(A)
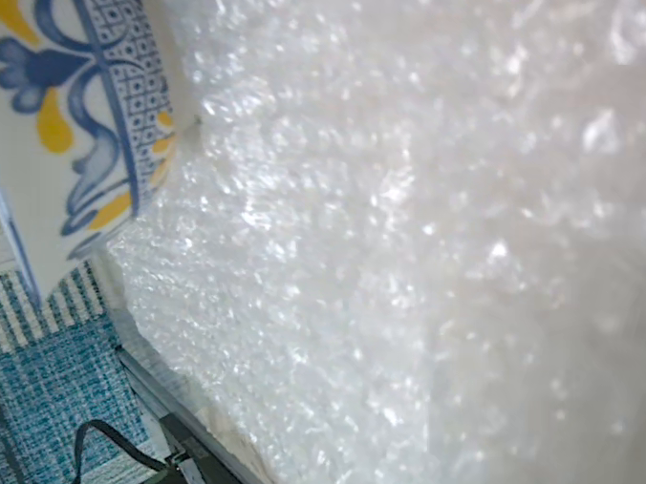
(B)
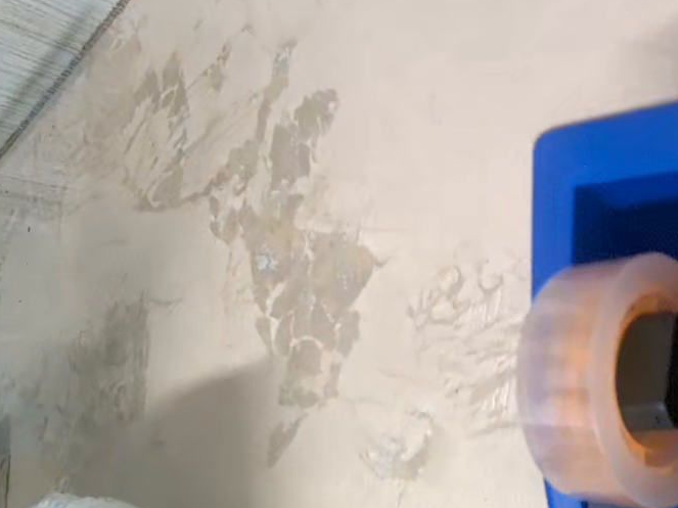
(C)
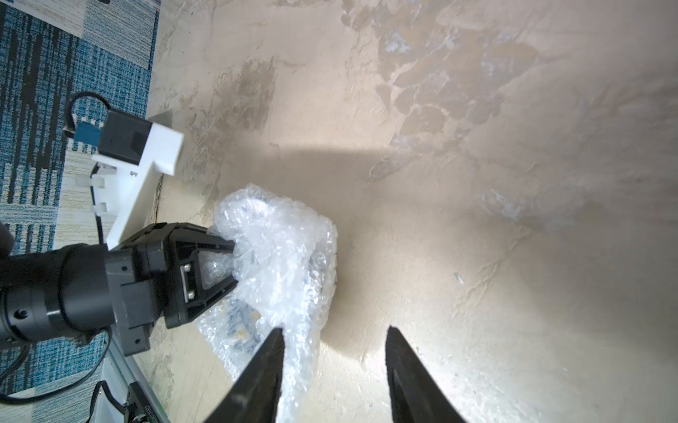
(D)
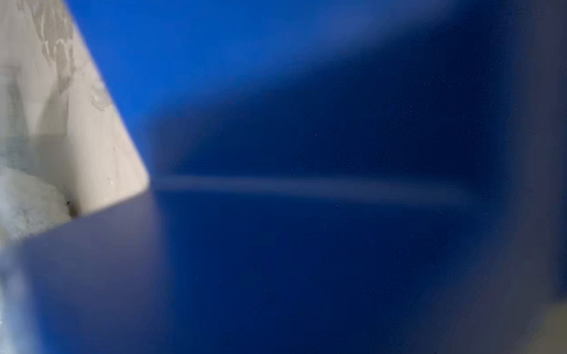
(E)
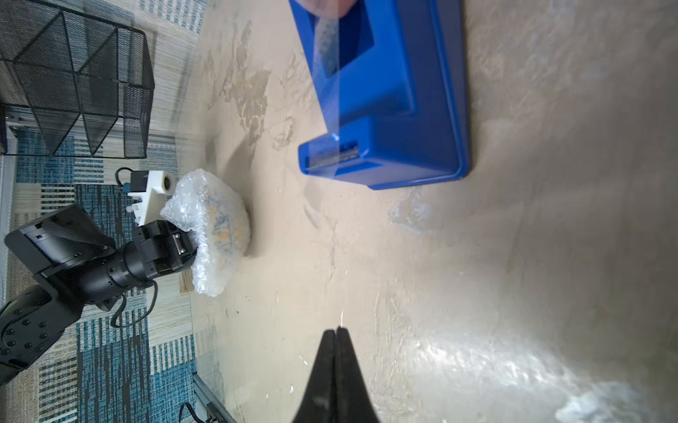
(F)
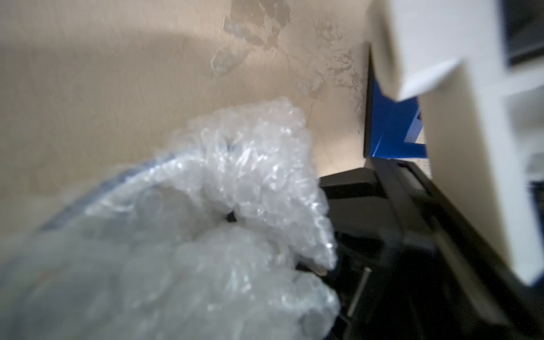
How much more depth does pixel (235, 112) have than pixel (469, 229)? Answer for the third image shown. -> 163 mm
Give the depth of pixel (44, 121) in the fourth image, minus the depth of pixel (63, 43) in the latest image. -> 185 mm
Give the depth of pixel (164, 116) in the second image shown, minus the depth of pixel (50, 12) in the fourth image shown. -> 326 mm
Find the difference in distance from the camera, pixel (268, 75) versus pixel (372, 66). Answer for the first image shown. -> 42 mm
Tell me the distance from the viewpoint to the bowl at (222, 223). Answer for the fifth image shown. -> 280 mm
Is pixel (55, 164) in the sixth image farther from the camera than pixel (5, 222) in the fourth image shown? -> no
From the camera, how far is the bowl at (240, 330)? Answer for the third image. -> 184 mm
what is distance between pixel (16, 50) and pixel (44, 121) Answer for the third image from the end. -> 105 mm
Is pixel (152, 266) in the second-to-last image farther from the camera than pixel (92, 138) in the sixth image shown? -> yes
